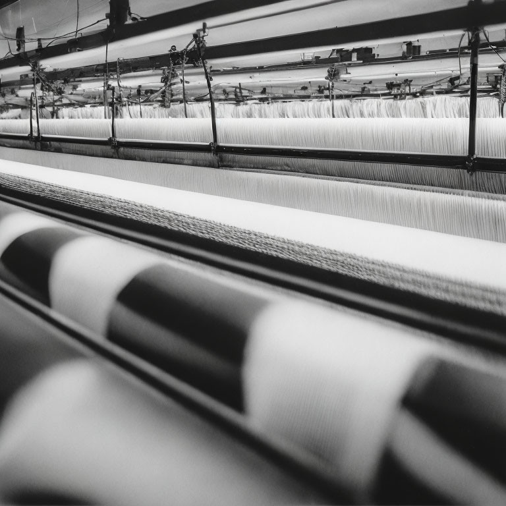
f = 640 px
**Can you see whether the horizontal metal bar at (281, 151) or the metal rod at (473, 102) is farther from the camera? Return JSON.**
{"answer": "horizontal metal bar"}

**How long would a straight line from the metal rod at (473, 102) to the horizontal metal bar at (281, 151) be (m)? No need to be exact. Return JSON.**
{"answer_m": 0.7}

**How long would the metal rod at (473, 102) be if I held it up to a ruler (m)? No need to be exact. Return JSON.**
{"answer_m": 0.5}

**Exceeds 0.04m in width: the metal rod at (473, 102)? Return JSON.**
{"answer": false}

